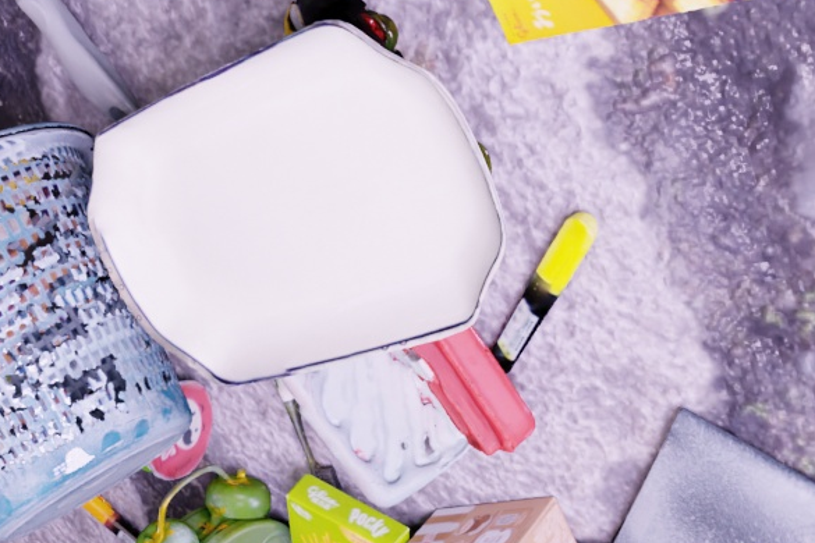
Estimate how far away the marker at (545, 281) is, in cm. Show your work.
Edges: (588, 213), (500, 365)
Actual size parallel to the image plane ≈ 9.5 cm
Size in the image = √((588 − 500)² + (365 − 213)²) = 176 px
Focal length ≈ 1280 px
Distance from the camera = focal length × actual size ÷ size in the image = 1280 × 9.5 ÷ 176 = 69.1 cm
